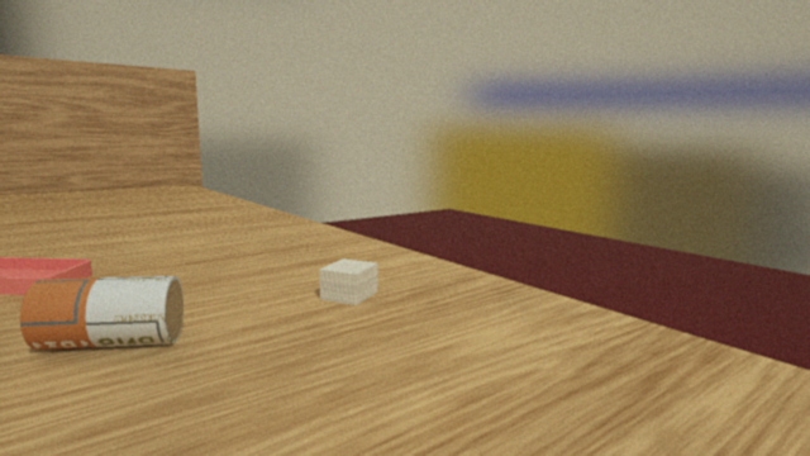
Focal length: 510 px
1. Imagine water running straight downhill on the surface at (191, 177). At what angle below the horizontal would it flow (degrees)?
around 89°
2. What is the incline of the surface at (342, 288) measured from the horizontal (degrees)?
around 90°
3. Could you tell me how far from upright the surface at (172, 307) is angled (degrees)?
around 0°
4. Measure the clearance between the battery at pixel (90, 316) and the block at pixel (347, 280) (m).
around 0.08 m
